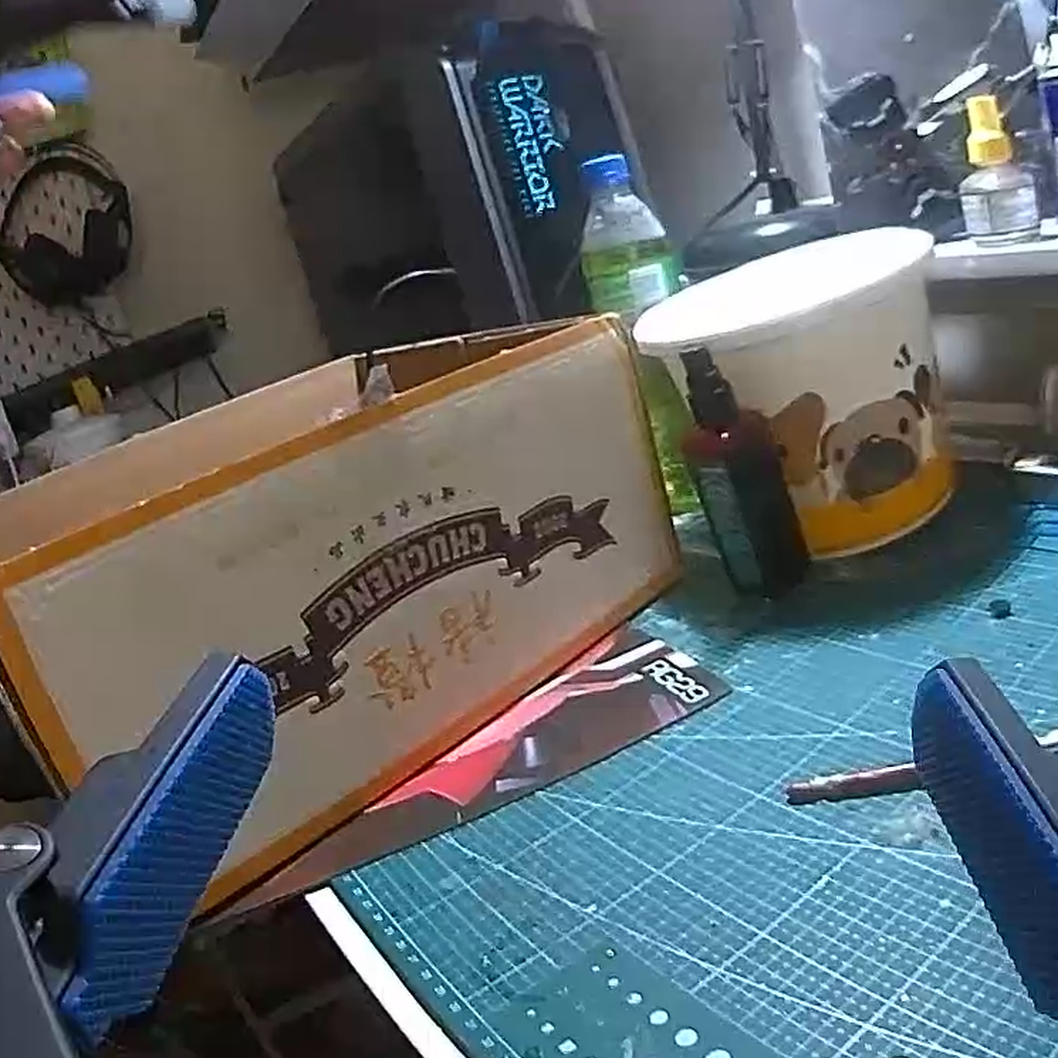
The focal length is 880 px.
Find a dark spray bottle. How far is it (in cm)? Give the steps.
Pixel: (746, 479)
Opposite edges: (695, 486), (778, 454)
Size in the image = sqrt((778 - 695)^2 + (486 - 454)^2) = 89 px
True size ≈ 4.4 cm
Depth = focal length * true size / size in the image = 880 * 4.4 / 89 = 43.5 cm
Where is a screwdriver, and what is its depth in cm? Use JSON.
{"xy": [864, 784], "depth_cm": 27.8}
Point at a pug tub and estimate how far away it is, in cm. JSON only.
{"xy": [810, 382], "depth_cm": 42.0}
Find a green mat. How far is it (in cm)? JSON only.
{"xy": [739, 935], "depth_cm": 23.1}
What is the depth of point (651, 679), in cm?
39.3
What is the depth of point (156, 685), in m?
0.276
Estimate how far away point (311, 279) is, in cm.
107.7
